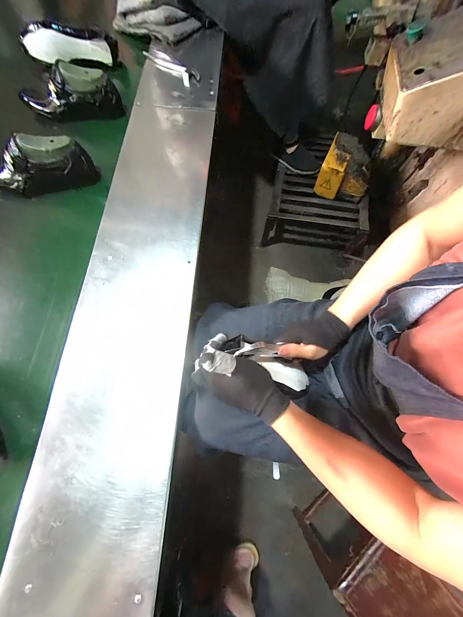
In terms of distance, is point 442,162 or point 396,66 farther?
point 442,162

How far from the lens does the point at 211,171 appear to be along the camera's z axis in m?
1.206

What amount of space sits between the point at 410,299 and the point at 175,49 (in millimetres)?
978

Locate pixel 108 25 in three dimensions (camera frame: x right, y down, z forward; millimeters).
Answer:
(-547, -1257, 1016)

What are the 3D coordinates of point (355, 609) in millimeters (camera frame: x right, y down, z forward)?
(295, 714, 542)

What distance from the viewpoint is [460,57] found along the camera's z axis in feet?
1.750

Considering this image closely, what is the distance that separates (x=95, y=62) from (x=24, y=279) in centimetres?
71.6

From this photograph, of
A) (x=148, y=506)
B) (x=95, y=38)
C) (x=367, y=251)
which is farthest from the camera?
(x=367, y=251)

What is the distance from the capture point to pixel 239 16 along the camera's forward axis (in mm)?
848

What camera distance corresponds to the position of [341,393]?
44.4cm

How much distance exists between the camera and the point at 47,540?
340mm

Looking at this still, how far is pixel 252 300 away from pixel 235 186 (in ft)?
2.092

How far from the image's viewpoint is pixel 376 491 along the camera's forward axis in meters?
0.266

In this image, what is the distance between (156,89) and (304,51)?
63.2 centimetres

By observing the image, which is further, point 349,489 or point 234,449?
point 234,449

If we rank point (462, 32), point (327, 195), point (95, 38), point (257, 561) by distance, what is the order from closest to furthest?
1. point (462, 32)
2. point (95, 38)
3. point (257, 561)
4. point (327, 195)

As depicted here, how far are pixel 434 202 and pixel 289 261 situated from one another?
0.647 m

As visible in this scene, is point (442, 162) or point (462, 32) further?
point (442, 162)

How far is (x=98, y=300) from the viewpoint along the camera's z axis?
46.0 centimetres

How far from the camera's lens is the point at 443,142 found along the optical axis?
2.131 feet

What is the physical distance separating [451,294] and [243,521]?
108.6 cm

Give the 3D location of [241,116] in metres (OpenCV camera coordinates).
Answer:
(0.046, -0.856, 1.018)

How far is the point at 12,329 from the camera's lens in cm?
46.0
